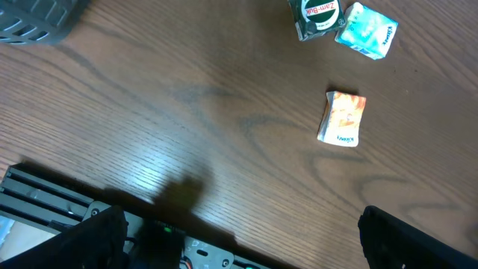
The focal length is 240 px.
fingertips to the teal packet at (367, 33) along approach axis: 11.6 inches.
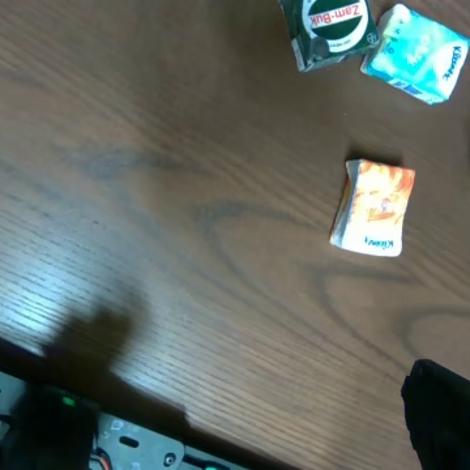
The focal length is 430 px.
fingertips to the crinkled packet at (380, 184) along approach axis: 9.8 inches.
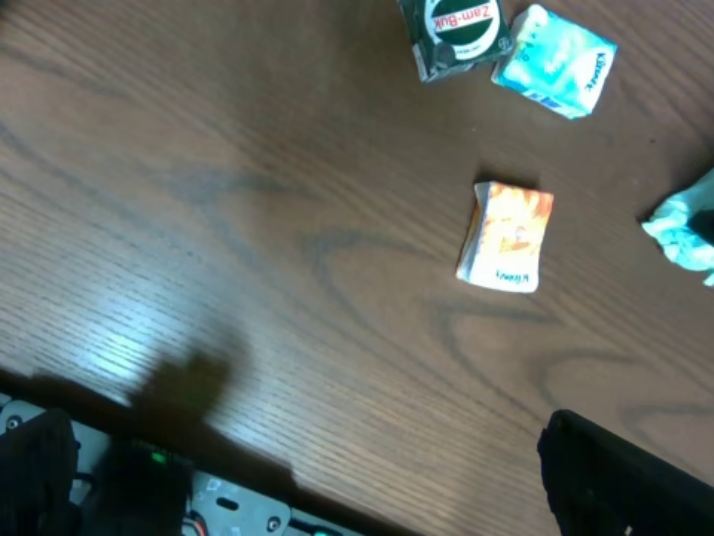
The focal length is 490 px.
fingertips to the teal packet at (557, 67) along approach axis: 11.6 inches.
